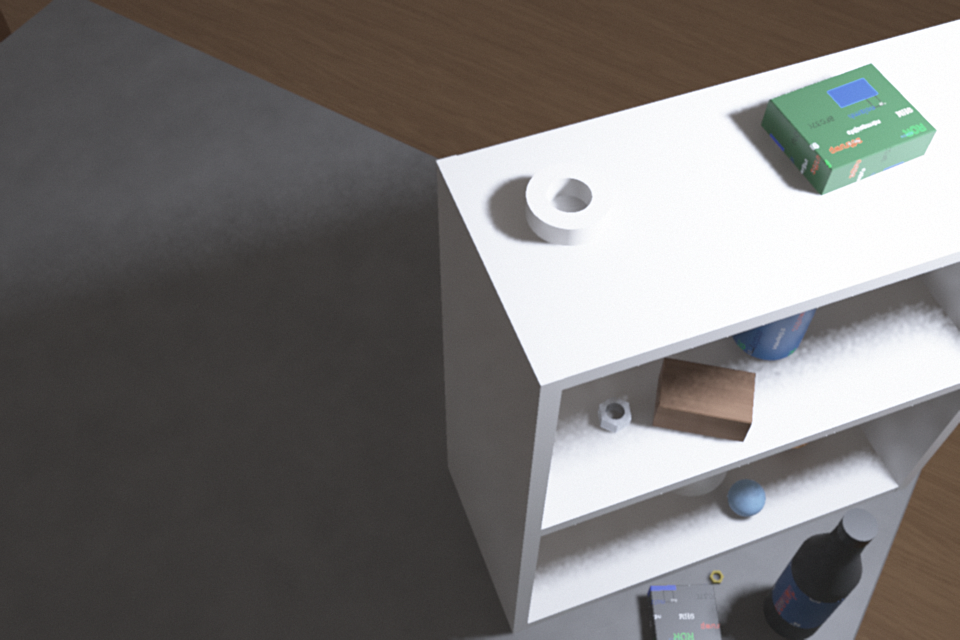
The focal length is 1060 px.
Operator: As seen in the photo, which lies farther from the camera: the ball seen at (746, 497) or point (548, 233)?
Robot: The ball seen at (746, 497).
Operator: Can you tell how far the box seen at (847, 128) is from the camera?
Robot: 75.4 centimetres.
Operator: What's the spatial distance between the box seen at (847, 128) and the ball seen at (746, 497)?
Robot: 48.6 centimetres.
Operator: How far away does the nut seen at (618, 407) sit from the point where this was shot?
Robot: 93.0 centimetres.
